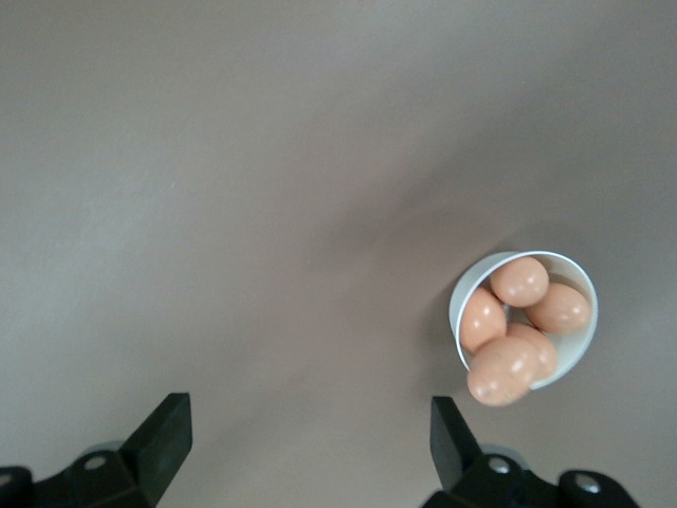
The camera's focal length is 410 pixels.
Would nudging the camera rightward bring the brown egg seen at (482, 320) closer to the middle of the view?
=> Yes
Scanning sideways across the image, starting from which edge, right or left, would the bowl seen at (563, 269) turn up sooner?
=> Right
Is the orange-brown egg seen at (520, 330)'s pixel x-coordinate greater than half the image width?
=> Yes
